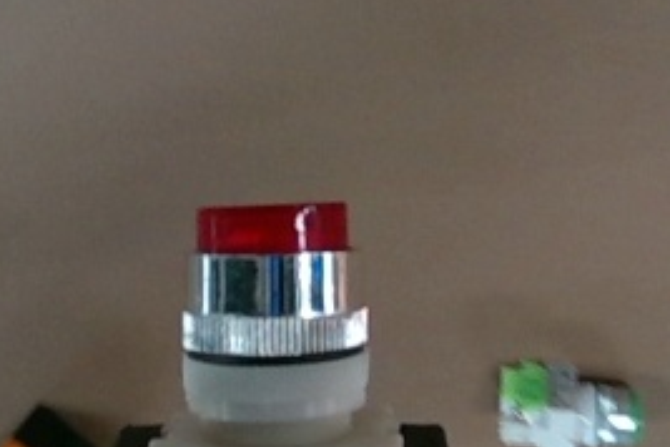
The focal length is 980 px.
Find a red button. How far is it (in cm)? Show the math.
Pixel: (317, 224)
Opposite edges: (198, 233), (344, 226)
Span in pixels = √((344 − 198)² + (233 − 226)²) = 146 px
Actual span ≈ 2.3 cm
Distance from the camera = focal length × actual span ÷ span in pixels = 980 × 2.3 ÷ 146 = 15.4 cm
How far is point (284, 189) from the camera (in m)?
0.457
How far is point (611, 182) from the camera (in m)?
0.424
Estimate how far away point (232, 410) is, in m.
0.144
